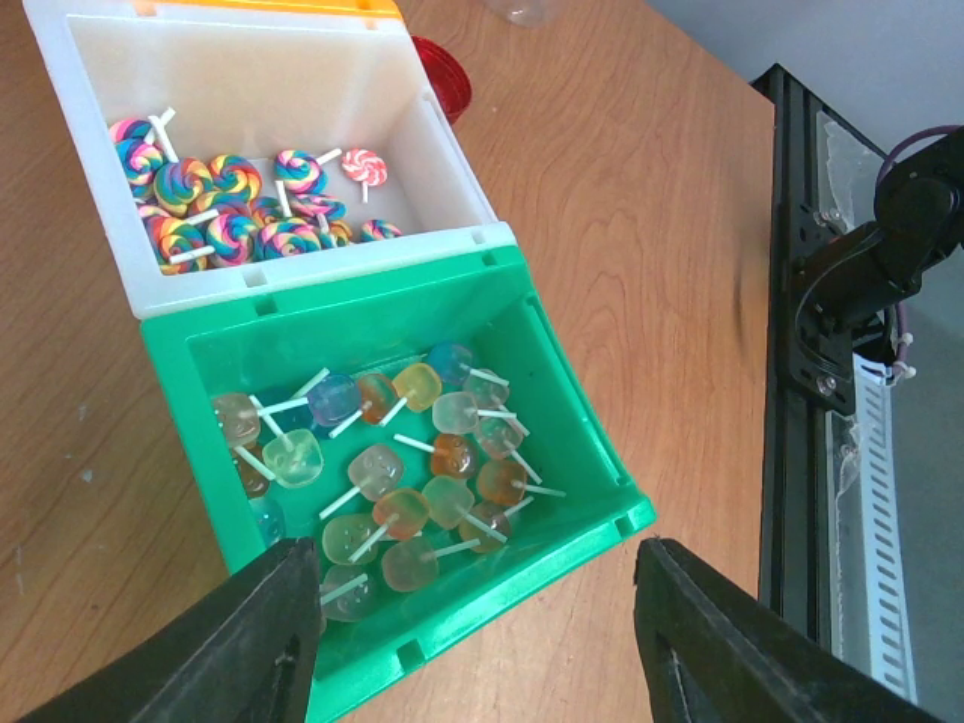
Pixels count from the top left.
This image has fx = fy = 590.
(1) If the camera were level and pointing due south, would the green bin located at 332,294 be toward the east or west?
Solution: East
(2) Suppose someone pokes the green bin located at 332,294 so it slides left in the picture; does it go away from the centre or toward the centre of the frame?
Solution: Away from the centre
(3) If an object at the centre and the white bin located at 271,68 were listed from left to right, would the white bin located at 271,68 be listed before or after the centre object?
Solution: Before
